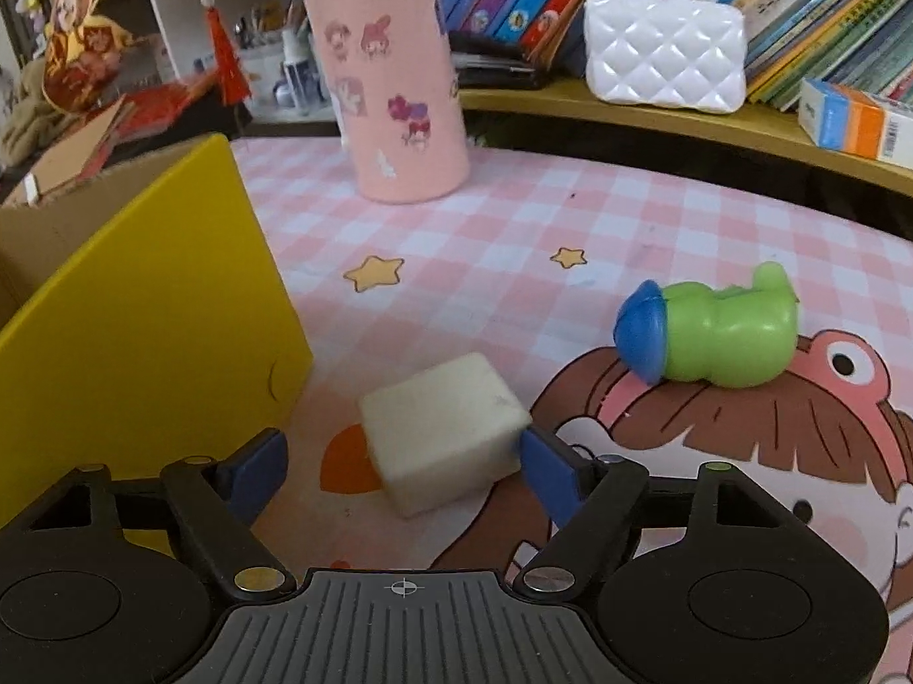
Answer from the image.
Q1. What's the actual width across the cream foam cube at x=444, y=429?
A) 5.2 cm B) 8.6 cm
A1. A

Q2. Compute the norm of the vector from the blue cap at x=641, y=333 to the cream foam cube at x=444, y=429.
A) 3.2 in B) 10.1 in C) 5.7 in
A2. A

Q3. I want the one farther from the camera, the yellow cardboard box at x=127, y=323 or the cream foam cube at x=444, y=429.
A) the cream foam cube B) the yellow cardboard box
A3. A

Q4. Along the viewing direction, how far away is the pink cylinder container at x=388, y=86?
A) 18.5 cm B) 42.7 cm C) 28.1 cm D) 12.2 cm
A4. C

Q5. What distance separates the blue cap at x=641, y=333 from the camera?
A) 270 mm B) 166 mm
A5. B

